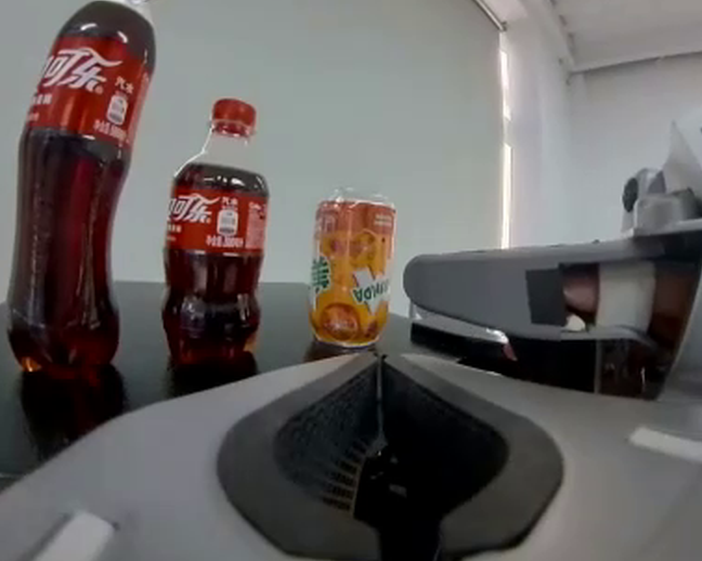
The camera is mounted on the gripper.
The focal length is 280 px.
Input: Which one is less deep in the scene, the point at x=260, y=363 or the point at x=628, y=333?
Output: The point at x=628, y=333.
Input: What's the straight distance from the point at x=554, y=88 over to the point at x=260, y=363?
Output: 227.2 centimetres.
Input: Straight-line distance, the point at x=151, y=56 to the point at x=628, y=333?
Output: 25.4 centimetres.
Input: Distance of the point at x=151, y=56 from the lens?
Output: 11.0 centimetres.
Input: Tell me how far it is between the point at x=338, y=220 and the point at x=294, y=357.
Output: 10.0 centimetres.
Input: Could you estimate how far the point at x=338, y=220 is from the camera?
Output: 19.9 centimetres.
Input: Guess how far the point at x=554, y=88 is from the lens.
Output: 132.2 centimetres.
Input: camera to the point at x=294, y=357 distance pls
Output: 19.1 centimetres.
